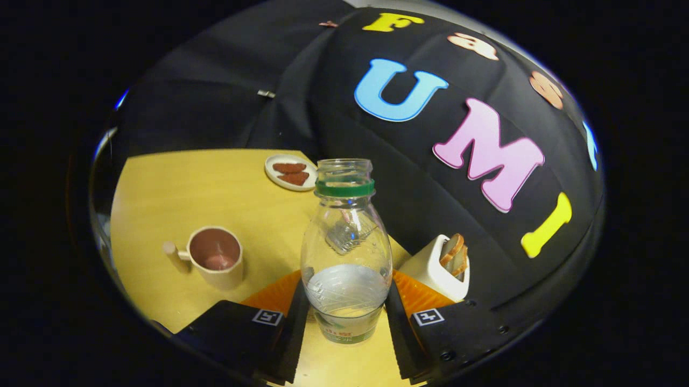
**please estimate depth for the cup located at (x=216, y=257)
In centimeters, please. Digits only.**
22

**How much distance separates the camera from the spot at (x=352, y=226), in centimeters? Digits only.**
9

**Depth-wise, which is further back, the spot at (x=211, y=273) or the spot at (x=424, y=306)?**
spot at (x=211, y=273)

